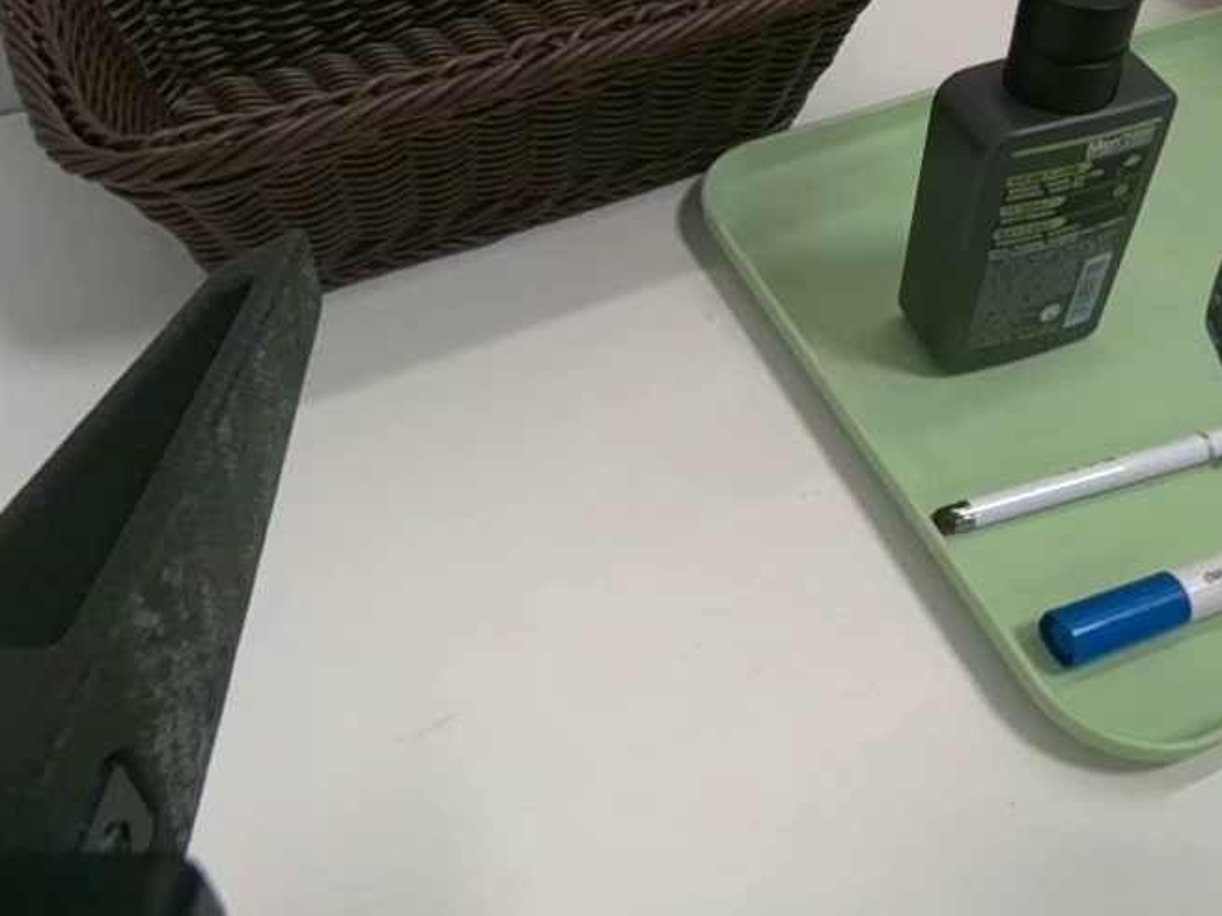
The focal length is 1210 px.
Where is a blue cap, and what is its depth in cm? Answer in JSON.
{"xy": [1140, 610], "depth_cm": 32.3}
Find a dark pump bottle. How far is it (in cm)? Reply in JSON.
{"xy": [1049, 120], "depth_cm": 33.1}
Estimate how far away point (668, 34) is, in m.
0.374
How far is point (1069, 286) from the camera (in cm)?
38.3
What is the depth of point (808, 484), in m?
0.373
